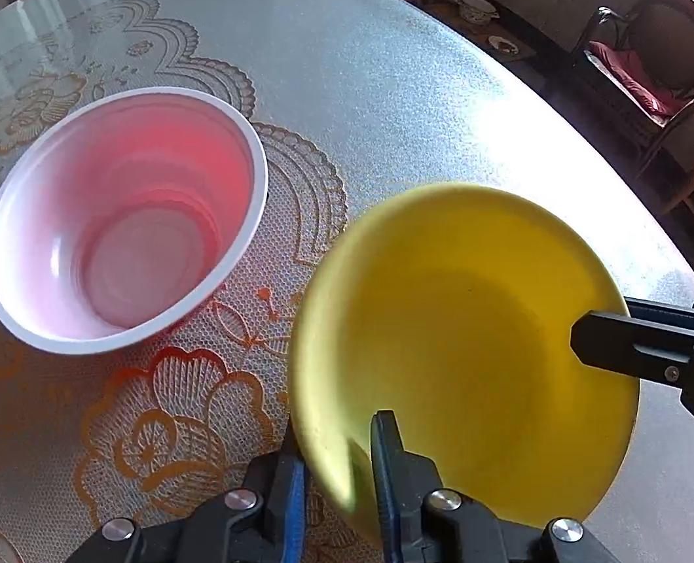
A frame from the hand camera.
the yellow bowl seen at [466, 350] camera depth (millimeters) ... 142
distance to the spot at [130, 134] minus distance to the spot at [538, 472] (millimeters) ... 27
the spot at [267, 255] or the spot at [427, 346] nearer camera ... spot at [427, 346]
